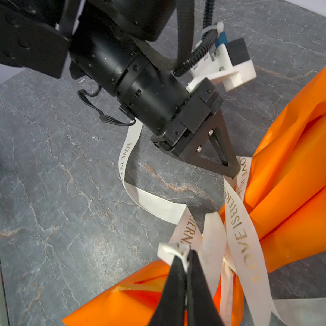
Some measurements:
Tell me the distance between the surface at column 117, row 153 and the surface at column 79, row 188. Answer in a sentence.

The surface at column 79, row 188 lies at a distance from the surface at column 117, row 153 of about 3.1 inches.

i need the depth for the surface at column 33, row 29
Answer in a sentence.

The surface at column 33, row 29 is at a depth of 4.9 inches.

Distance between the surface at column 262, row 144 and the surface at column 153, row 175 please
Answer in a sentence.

The estimated distance from the surface at column 153, row 175 to the surface at column 262, row 144 is 6.4 inches.

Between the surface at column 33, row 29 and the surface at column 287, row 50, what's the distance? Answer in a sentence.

From the surface at column 33, row 29 to the surface at column 287, row 50 it is 15.6 inches.

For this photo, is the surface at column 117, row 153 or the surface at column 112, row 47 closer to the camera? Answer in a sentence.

When the surface at column 117, row 153 and the surface at column 112, row 47 are compared by distance to the camera, the closer is the surface at column 112, row 47.

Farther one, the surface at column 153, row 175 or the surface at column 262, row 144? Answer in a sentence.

Depth comparison of the surface at column 153, row 175 and the surface at column 262, row 144: the farther is the surface at column 153, row 175.

